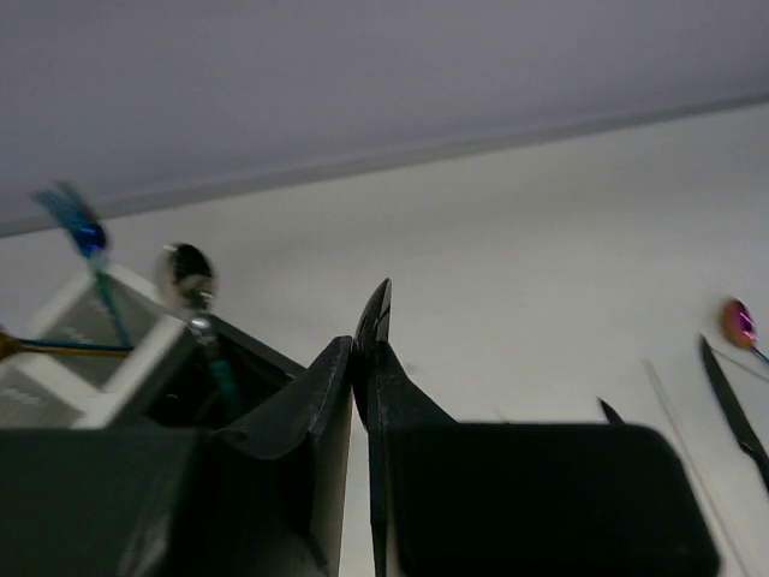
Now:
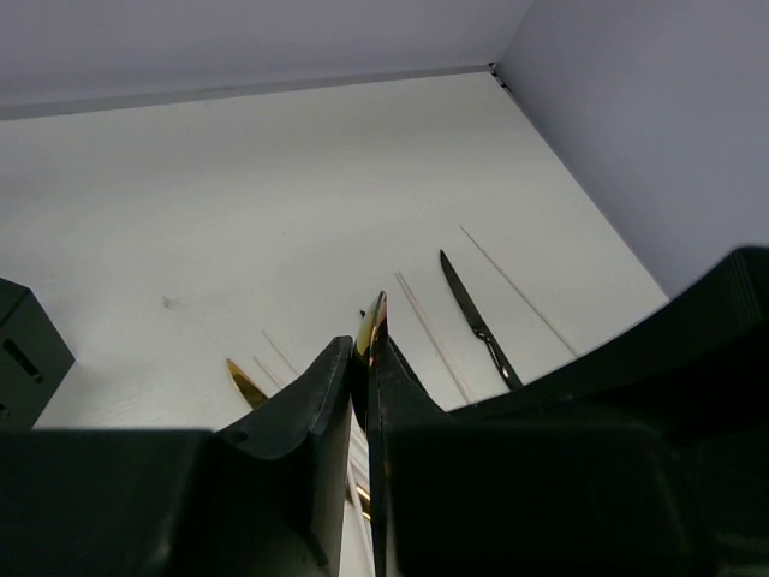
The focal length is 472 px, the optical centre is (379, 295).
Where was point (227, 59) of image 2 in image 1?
[477, 121]
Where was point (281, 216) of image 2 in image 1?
[520, 287]
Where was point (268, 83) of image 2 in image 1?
[513, 139]
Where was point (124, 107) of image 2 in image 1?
[381, 173]
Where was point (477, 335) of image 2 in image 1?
[743, 449]
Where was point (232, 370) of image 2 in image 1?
hidden
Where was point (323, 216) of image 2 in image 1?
[564, 289]
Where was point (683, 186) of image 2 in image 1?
out of view
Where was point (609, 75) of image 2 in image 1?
out of view
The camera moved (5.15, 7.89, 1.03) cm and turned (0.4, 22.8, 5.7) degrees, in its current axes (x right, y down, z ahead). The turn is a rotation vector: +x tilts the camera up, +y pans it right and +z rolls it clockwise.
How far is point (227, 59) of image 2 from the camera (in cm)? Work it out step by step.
Same point in image 1: (477, 121)
Lens distortion: small
Without the rotation = (477, 121) rotated by (-0.4, -22.8, -5.7) degrees = (269, 125)
Shift in y = 125 - 59 = 66 px
Pixels from centre = 125 - 295 = -170 px
Depth = (focal length · move down - pixels from centre · move ahead) / shift = (472 · 7.89 - (-170) · 1.03) / 66 = (3724.08 - (-175.1)) / 66 = 3899.18 / 66 = 59.1 cm
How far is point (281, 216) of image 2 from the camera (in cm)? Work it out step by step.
Same point in image 1: (520, 287)
Lens distortion: small
Without the rotation = (520, 287) rotated by (-0.4, -22.8, -5.7) degrees = (327, 286)
Shift in y = 286 - 216 = 70 px
Pixels from centre = 286 - 295 = -9 px
Depth = (focal length · move down - pixels from centre · move ahead) / shift = (472 · 7.89 - (-9) · 1.03) / 70 = (3724.08 - (-9.27)) / 70 = 3733.35 / 70 = 53.3 cm
